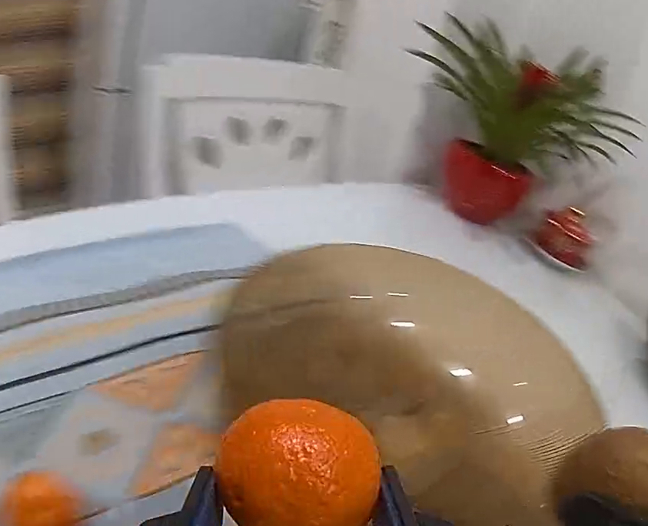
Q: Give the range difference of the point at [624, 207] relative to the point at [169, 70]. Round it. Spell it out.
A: ten centimetres
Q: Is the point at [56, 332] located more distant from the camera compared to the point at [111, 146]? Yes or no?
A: no
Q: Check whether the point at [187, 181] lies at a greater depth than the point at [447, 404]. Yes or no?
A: yes
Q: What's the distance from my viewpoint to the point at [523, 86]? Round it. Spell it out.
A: sixty-seven centimetres
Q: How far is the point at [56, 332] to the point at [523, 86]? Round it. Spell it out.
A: seventy-one centimetres
